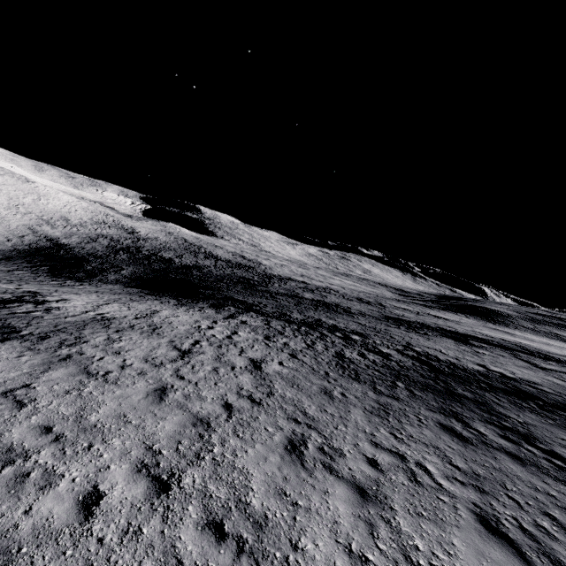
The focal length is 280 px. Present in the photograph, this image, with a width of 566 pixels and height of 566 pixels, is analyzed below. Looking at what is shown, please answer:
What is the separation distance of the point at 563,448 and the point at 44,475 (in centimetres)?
1399

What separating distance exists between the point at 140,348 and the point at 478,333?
36632mm

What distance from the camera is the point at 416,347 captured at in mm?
21641

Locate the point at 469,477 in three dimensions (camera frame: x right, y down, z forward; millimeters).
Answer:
(4643, 4842, 7059)

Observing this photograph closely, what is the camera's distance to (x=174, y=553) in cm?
389

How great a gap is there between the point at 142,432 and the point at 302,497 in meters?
3.72

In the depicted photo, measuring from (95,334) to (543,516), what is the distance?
15.6m

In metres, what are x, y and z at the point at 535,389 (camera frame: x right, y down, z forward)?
(13.31, 5.62, 14.91)

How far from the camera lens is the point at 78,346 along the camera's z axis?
35.2 feet

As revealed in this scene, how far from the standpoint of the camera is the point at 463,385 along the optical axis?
14125mm

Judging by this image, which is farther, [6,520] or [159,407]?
[159,407]

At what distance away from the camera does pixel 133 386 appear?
8328 millimetres

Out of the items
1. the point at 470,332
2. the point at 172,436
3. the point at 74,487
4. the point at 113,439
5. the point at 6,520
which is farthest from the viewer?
the point at 470,332

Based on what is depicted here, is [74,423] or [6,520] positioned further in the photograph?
[74,423]

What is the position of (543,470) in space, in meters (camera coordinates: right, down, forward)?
(7.23, 5.19, 7.86)

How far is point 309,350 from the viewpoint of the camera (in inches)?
655

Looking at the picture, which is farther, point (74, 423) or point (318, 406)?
point (318, 406)

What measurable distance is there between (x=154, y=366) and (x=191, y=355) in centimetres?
205

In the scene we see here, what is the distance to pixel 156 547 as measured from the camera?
3910 millimetres

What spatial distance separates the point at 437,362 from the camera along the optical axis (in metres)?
17.9

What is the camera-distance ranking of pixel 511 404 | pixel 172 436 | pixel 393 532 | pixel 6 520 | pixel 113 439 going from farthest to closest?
1. pixel 511 404
2. pixel 172 436
3. pixel 113 439
4. pixel 393 532
5. pixel 6 520

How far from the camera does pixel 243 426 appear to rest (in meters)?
7.39

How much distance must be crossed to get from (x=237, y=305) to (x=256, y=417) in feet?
78.4
